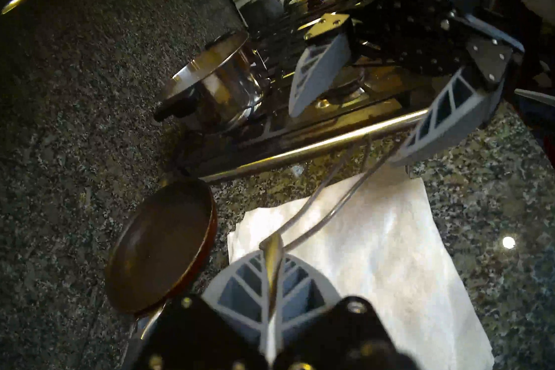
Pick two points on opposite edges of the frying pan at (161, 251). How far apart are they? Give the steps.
Real size ≈ 20.3 cm
Edges: (124, 312), (202, 181)
Size in the image = √((202 − 124)² + (312 − 181)²) = 152 px
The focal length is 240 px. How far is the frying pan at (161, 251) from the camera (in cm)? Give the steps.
Depth = focal length × real size / size in the image = 240 × 20.3 / 152 = 32.1 cm
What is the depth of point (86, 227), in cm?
37.3
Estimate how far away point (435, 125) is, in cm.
11.6
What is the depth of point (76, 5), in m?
0.388
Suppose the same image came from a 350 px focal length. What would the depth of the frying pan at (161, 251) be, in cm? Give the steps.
Depth = focal length × real size / size in the image = 350 × 20.3 / 152 = 46.7 cm
